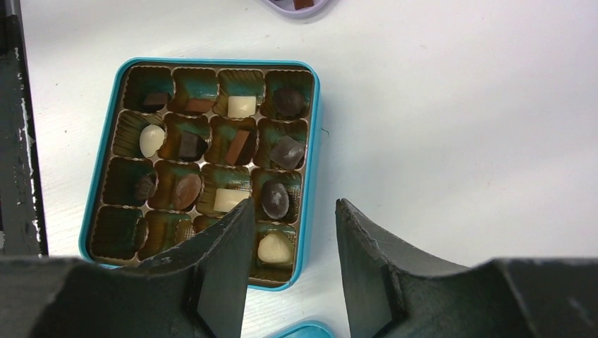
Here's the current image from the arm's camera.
If the centre marker had to be moved to sit on the teal box located at (133, 227), should the marker go left or right?
A. right B. left
B
After spinning the image a half circle, would the teal box located at (133, 227) lie right or left of centre?
A. left B. right
B
